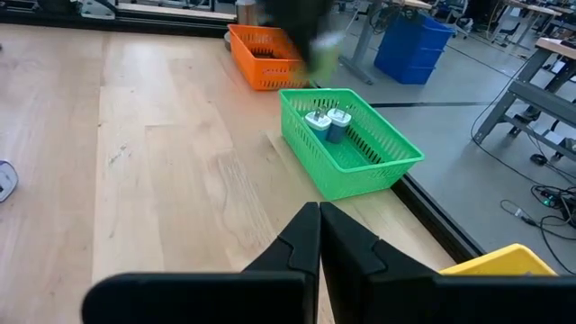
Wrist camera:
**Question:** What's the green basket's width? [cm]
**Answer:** 16.0 cm

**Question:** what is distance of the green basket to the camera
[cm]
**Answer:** 39.2 cm

